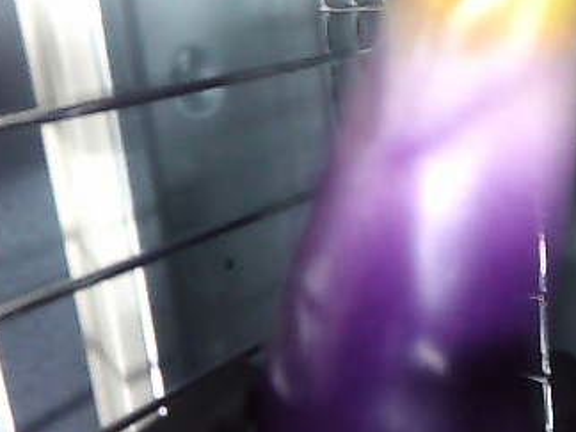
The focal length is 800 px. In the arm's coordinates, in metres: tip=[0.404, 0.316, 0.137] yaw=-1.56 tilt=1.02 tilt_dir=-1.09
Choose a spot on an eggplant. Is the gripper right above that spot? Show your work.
Eggplant: at (431, 281)
Going straight down, the gripper lands at: (406, 382)
Offset right in the image ≈ -0.011 m (measured in the arm's xy plane; from this camera angle, the point appears right of the landing spot)
Offset up in the image ≈ 0.017 m
Image right, in the arm's axes = (cos(yaw), sin(yaw)) = (cos(-1.56), sin(-1.56)) = (0.011, -1.000)
Image up, in the arm's axes = (-sin(yaw), cos(yaw)) = (1.000, 0.011)
Move = offset right · image right + offset up · image up = -0.011 · (0.011, -1.000) + 0.017 · (1.000, 0.011) = (0.017, 0.011) m
New position = tip + move = (0.404, 0.316) + (0.017, 0.011) = (0.421, 0.327) m
Distance to move = √(0.017² + 0.011²) = 0.02025 m
Lined up (within 0.02 m)? 0.02025 ≥ 0.02, so no
